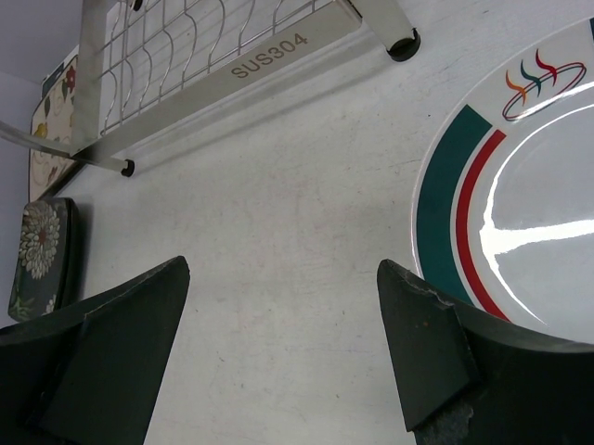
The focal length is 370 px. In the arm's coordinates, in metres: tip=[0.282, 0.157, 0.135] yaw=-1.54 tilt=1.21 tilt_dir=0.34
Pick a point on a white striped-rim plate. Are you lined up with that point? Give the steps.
White striped-rim plate: at (520, 213)
Going straight down, the gripper lands at: (400, 283)
Offset right in the picture: about 0.073 m
Offset up in the picture: about 0.035 m
Picture right, in the arm's axes = (cos(yaw), sin(yaw)) = (cos(-1.54), sin(-1.54)) = (0.031, -1.000)
Picture up, in the arm's axes = (-sin(yaw), cos(yaw)) = (1.000, 0.031)
Move = offset right * picture right + offset up * picture up = 0.073 * (0.031, -1.000) + 0.035 * (1.000, 0.031) = (0.037, -0.072) m
Target = tip + move = (0.282, 0.157) + (0.037, -0.072) = (0.319, 0.085) m
Distance to move = sqrt(0.037^2 + (-0.072)^2) = 0.081 m
Lined up (within 0.02 m)? 0.081 >= 0.02, so no
